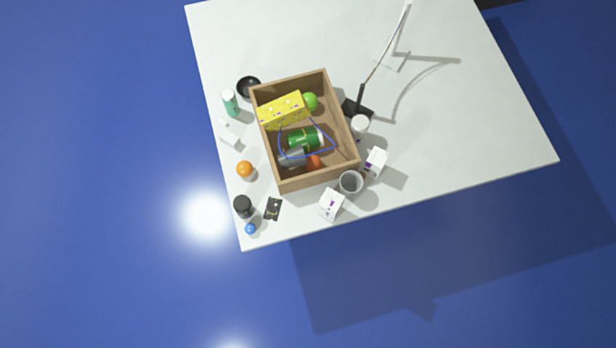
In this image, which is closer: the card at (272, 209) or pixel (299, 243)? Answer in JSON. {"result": "card at (272, 209)"}
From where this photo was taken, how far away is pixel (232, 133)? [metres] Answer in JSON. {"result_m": 1.51}
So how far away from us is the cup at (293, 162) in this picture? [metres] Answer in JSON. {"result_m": 1.40}
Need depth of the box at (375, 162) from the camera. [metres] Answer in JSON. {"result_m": 1.40}
